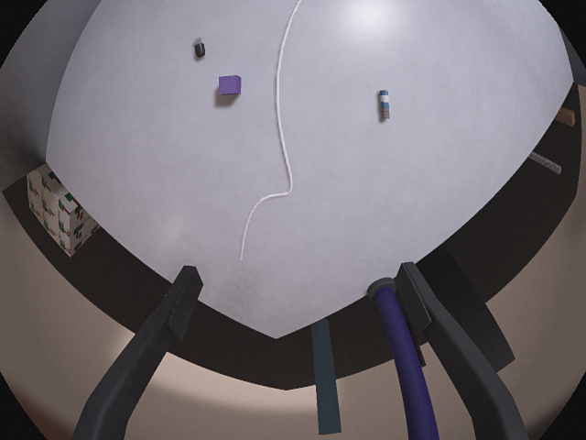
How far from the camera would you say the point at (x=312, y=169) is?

Roughly 35.8 cm.

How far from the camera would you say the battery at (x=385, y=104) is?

Roughly 28.0 cm.

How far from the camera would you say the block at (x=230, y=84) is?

Roughly 25.2 cm.

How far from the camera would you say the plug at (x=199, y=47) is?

Roughly 22.2 cm.

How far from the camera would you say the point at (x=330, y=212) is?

Roughly 40.5 cm.

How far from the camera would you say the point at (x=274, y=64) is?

Roughly 26.0 cm.

